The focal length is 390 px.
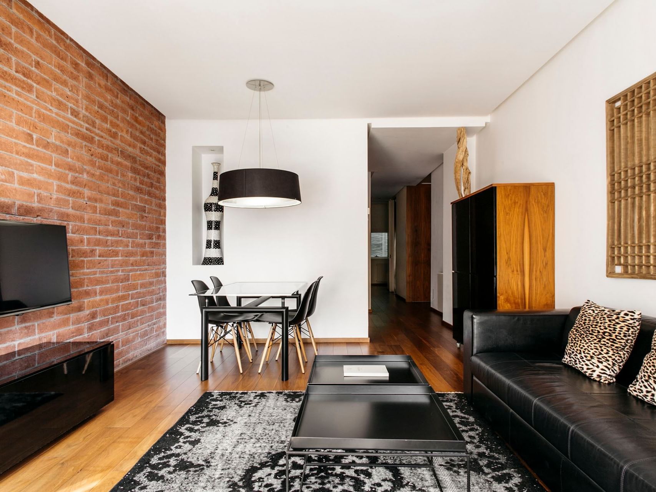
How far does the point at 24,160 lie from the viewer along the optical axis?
103 inches

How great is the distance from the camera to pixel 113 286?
3.71 m

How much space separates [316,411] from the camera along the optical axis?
186 cm

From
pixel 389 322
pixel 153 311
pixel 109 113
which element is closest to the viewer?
pixel 109 113

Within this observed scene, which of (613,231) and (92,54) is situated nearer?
(613,231)

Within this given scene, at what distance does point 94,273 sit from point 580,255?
3.98m

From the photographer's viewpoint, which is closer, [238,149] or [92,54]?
[92,54]

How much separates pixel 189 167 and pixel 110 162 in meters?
1.28

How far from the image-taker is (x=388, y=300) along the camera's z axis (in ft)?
30.8

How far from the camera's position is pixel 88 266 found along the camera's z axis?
132 inches

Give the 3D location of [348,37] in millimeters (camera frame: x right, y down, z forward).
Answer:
(159, -1626, 3084)

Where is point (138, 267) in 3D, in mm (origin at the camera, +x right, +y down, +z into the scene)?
(-2018, 227, 4203)

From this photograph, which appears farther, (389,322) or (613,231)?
(389,322)

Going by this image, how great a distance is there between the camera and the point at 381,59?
343 centimetres

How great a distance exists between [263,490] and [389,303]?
7249mm

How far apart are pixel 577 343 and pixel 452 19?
232 cm

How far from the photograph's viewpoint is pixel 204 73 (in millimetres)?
3674

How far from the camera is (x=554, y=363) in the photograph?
234 centimetres

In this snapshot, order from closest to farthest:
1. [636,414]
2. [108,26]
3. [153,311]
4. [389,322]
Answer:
[636,414] → [108,26] → [153,311] → [389,322]

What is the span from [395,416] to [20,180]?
274cm

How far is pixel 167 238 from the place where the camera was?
4891 millimetres

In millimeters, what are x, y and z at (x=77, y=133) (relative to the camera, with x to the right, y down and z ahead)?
(-2030, -908, 3197)

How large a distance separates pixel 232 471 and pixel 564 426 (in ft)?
5.05
